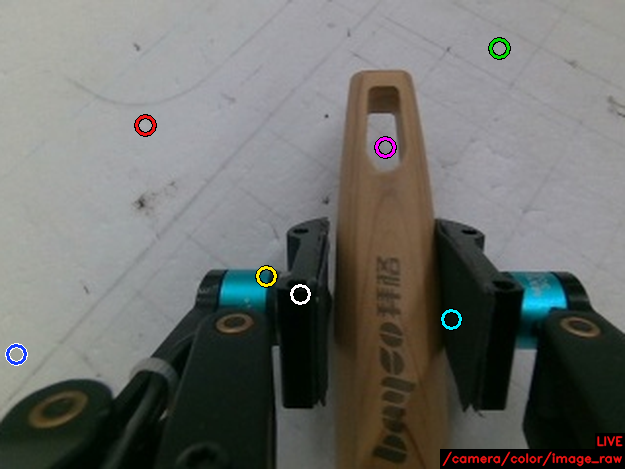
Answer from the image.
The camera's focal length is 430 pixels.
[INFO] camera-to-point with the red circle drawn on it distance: 135 mm
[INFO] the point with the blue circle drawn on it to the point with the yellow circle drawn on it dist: 78 mm
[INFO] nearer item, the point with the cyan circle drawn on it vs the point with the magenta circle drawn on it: the point with the cyan circle drawn on it
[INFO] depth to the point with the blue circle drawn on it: 113 mm
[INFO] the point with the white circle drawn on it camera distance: 70 mm
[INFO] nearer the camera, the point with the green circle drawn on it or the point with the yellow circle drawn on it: the point with the yellow circle drawn on it
